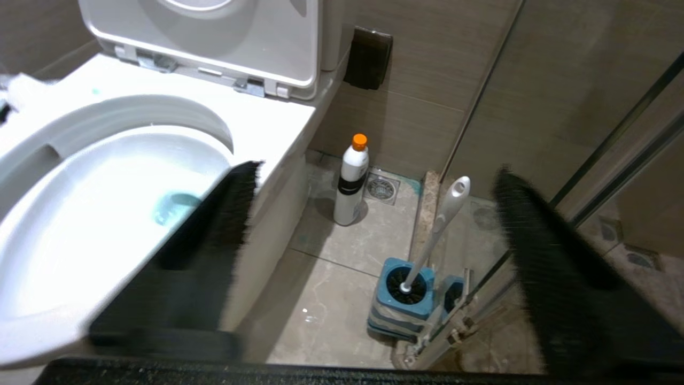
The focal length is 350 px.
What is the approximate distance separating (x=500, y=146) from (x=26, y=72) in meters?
1.12

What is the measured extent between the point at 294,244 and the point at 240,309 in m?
0.22

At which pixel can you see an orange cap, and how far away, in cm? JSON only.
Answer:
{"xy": [360, 143], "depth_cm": 75.1}

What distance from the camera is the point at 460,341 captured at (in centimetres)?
48.1

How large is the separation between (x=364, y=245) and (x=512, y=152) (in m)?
0.44

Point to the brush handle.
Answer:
[441, 224]

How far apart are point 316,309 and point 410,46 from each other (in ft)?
2.08

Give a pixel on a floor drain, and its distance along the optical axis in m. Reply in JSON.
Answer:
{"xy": [381, 188], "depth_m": 1.034}

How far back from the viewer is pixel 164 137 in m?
0.60

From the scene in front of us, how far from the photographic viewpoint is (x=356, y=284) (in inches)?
32.23

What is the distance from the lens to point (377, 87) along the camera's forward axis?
0.85 metres

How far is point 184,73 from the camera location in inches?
23.04

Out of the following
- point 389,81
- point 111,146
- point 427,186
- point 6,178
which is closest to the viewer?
point 6,178

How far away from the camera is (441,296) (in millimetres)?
576

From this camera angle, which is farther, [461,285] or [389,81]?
[389,81]

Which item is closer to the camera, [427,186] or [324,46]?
[324,46]

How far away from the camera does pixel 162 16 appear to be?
52.3 cm

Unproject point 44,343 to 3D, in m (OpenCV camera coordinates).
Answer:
(-0.268, 0.134, 0.304)

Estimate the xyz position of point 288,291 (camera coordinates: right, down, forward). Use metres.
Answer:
(-0.126, 0.225, 0.785)

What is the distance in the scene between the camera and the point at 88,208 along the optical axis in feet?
1.80
